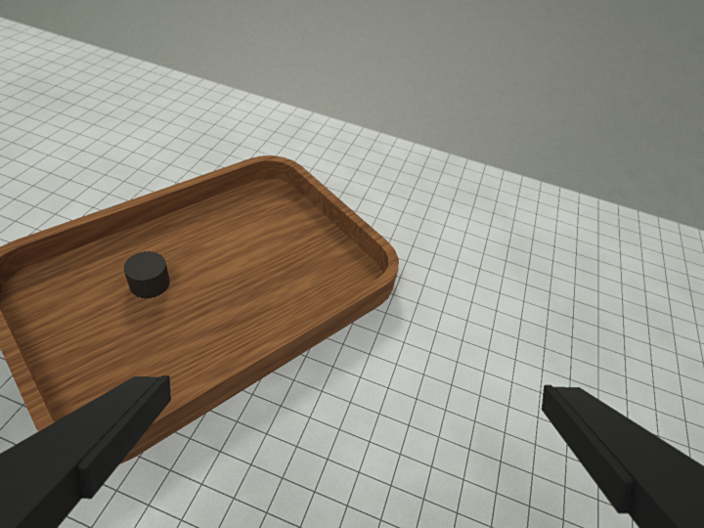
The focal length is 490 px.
(1) How far is the cap located at (x=147, y=274) in front of your fingers, counting only the gripper's forward direction, in metres? Leave out the unit.
Solution: 0.126
(2) In the gripper's frame, what is the left/right and up/down move toward the cap located at (x=147, y=274), in metres? Leave out the unit. Count left and up as positive.
Solution: [+0.104, +0.000]
(3) Alignment to the surface at (x=138, y=497), two components please: lateral and vertical. Give it in metres. Leave out the unit. Use signs: + is left and up.
Solution: [+0.084, -0.073]
(4) does the gripper need to shift right to line up with the tray located at (x=215, y=303)
Write 1 for yes and 0 for no.
Solution: 0
(5) closer to the fingers: the surface at (x=453, y=443) or the surface at (x=593, y=488)
Solution: surface at (x=453, y=443)
(6) What's the approach-axis offset to the tray located at (x=215, y=303) from the fingertips, in metres? Leave out the unit.
Solution: 0.134
(7) how far is the surface at (x=138, y=497) in front of gripper along the direction its pointing
Give it in metres. Leave out the unit.
Solution: 0.058
